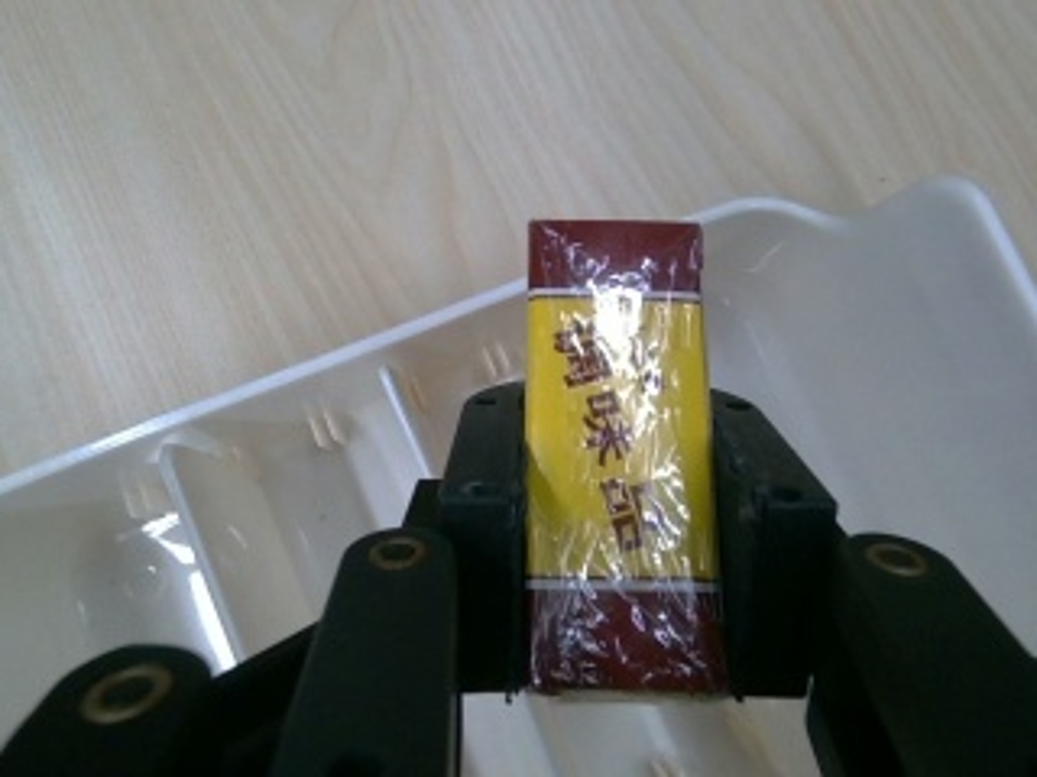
Input: Which half of the photo should I crop off to keep the part of the white plastic tray at (170, 535), left or right?
Output: right
Input: Between saying the white plastic tray at (170, 535) is on the photo's right and saying it is on the photo's left, which is accurate, the second or the first?
Output: the second
